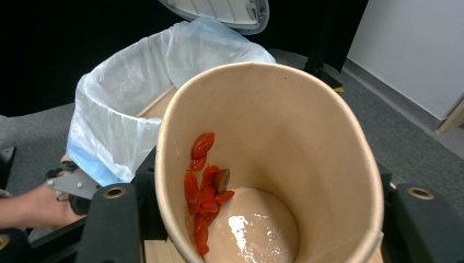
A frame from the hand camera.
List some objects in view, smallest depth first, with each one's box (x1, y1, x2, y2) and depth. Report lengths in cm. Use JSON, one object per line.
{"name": "red goji berry", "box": [190, 133, 214, 159], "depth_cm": 12.6}
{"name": "white plastic bag", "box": [67, 18, 276, 186], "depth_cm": 26.3}

